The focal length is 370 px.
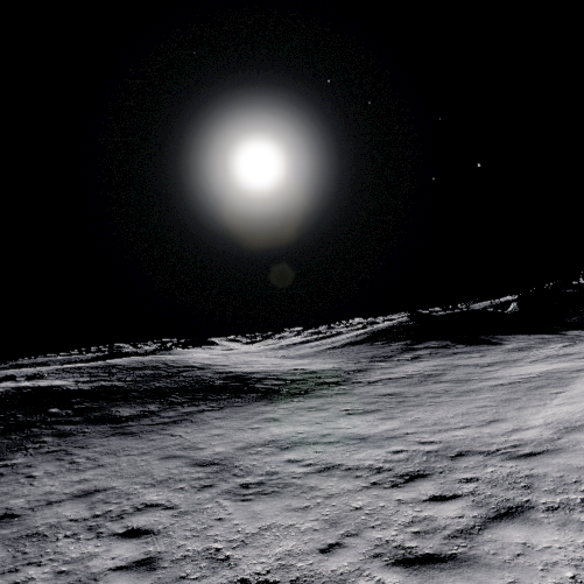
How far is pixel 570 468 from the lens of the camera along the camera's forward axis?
660 cm

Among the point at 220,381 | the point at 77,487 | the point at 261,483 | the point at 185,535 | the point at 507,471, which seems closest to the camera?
the point at 185,535

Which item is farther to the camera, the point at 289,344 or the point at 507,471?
the point at 289,344

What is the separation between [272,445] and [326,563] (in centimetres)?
594

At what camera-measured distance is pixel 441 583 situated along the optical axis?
4403 mm

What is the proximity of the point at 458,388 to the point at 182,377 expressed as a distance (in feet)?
52.6

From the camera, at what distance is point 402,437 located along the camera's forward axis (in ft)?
33.4

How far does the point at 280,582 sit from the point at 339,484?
310 centimetres

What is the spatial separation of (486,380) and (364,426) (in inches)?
280

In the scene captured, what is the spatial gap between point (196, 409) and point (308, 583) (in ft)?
41.9

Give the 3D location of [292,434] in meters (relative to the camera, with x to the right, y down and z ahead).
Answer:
(-0.01, 4.68, 11.88)

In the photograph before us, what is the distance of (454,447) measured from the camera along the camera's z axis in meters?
8.93

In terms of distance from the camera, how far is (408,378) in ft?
60.6

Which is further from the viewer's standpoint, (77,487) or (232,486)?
(77,487)

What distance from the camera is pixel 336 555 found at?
5386 mm

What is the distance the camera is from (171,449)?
11805 mm

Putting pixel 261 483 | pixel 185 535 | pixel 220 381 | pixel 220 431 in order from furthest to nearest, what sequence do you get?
1. pixel 220 381
2. pixel 220 431
3. pixel 261 483
4. pixel 185 535

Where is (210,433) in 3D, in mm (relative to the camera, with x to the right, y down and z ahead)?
(-2926, 5126, 13105)

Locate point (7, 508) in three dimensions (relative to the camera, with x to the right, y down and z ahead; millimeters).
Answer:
(-6897, 5308, 8763)

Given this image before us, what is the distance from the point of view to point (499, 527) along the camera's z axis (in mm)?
5344

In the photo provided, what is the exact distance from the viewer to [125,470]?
10.4 metres

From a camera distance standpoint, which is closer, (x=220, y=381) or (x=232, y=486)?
(x=232, y=486)

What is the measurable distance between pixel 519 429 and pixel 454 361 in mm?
12773
